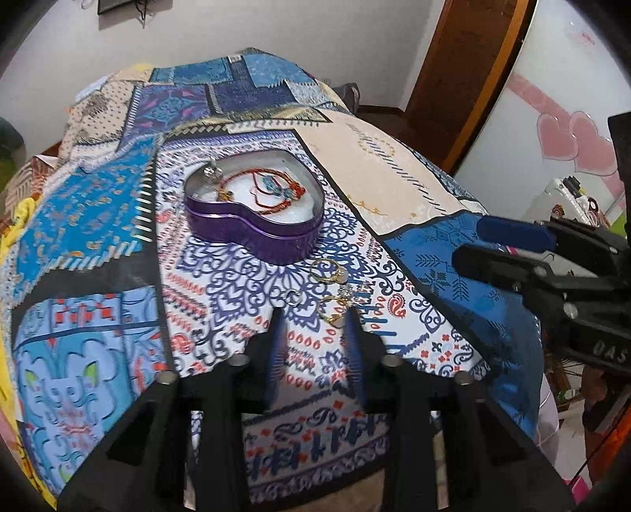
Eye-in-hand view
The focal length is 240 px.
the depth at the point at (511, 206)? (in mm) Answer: Around 816 millimeters.
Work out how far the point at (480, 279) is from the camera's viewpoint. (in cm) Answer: The depth is 9.9 centimeters.
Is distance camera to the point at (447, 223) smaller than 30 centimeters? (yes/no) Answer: Yes
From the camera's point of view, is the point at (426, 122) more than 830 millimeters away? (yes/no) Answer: Yes
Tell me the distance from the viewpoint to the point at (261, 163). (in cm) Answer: Approximately 19.3 centimeters.
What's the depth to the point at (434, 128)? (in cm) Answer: About 163.3 centimeters from the camera.
